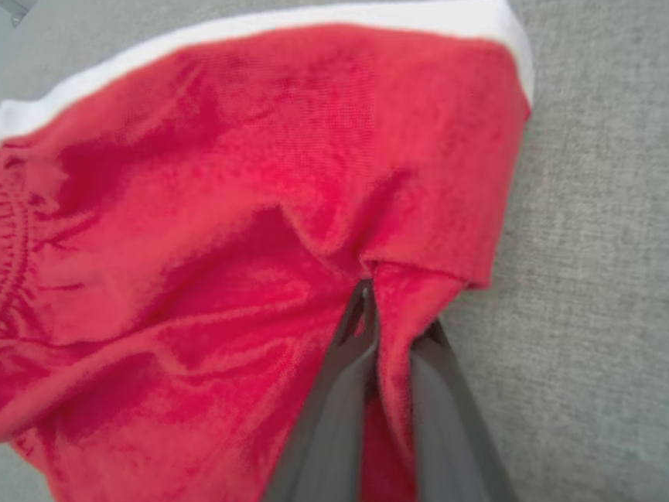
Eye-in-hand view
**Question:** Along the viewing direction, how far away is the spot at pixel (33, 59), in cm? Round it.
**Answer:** Roughly 31 cm.

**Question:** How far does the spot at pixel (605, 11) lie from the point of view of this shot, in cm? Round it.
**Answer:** It's 10 cm away.

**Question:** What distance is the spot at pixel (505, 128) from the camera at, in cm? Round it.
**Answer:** I'd say 9 cm.

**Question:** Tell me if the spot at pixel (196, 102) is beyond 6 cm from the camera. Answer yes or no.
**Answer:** Yes.

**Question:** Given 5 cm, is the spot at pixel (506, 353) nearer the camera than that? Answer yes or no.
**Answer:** No.

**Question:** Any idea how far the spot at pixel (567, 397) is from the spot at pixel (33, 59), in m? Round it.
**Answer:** About 0.40 m apart.

